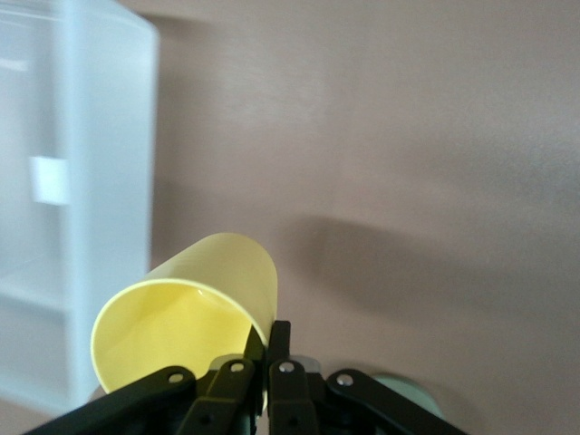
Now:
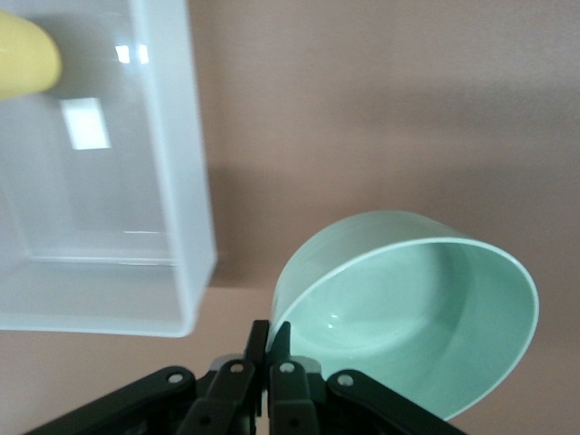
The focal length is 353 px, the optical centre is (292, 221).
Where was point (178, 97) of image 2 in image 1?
[116, 190]
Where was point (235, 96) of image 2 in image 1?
[185, 189]
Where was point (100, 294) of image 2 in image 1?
[22, 342]
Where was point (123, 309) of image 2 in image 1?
[32, 367]
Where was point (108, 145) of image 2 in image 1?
[68, 203]
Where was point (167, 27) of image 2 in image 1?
[114, 130]
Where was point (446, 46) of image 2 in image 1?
[389, 190]
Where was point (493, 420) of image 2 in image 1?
out of view
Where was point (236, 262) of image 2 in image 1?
hidden
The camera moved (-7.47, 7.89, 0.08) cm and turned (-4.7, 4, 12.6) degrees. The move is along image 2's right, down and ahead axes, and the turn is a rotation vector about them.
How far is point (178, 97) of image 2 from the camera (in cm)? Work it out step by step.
Match in image 1: (116, 190)
Lens distortion: small
Without the rotation = (116, 190) rotated by (4.7, -4, -12.6) degrees = (77, 203)
Parallax in y = 203 - 97 = 106 px
Pixels from centre = 203 - 221 = -18 px
Depth = (focal length × move down - pixels from centre × move ahead) / parallax = (353 × 7.89 - (-18) × 0.08) / 106 = (2785.17 - (-1.44)) / 106 = 2786.61 / 106 = 26.3 cm
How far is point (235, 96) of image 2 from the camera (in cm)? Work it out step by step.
Match in image 1: (185, 189)
Lens distortion: small
Without the rotation = (185, 189) rotated by (4.7, -4, -12.6) degrees = (149, 186)
Parallax in y = 186 - 96 = 90 px
Pixels from centre = 186 - 221 = -35 px
Depth = (focal length × move down - pixels from centre × move ahead) / parallax = (353 × 7.89 - (-35) × 0.08) / 90 = (2785.17 - (-2.8)) / 90 = 2787.97 / 90 = 31.0 cm
